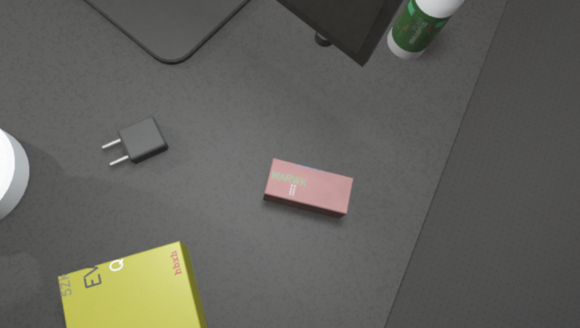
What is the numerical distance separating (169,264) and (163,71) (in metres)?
0.212

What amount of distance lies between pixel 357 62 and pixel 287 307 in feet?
0.760

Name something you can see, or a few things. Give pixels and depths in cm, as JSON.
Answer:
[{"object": "box", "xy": [308, 189], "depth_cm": 39.2}, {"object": "plug", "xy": [139, 141], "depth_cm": 40.0}]

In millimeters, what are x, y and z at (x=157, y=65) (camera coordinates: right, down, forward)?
(-141, -105, 445)

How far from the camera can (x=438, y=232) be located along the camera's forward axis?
1225 mm

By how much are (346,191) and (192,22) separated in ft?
0.808

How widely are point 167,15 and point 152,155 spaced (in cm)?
15.7

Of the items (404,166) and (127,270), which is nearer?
(127,270)

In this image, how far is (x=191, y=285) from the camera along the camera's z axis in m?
0.341

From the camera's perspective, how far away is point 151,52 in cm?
43.8

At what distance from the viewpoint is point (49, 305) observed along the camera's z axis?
0.371m

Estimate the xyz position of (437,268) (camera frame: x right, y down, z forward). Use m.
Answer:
(0.417, 0.296, 1.196)

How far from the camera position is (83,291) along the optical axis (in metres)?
0.323

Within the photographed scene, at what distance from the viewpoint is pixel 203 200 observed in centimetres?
41.1

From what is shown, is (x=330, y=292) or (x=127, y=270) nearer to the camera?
(x=127, y=270)

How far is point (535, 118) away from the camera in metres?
1.367

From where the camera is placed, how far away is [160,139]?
1.322 feet

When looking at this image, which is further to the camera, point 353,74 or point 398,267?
point 353,74
